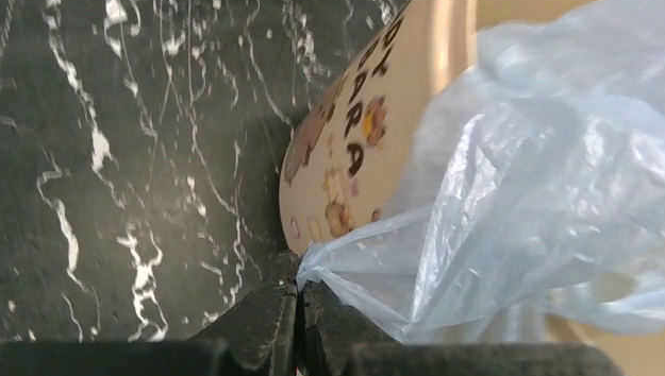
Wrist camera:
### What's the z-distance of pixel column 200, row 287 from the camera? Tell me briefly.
33.2 centimeters, roughly.

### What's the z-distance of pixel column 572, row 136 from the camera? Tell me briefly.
13.2 centimeters, roughly.

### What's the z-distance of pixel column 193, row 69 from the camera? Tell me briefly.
36.2 centimeters, roughly.

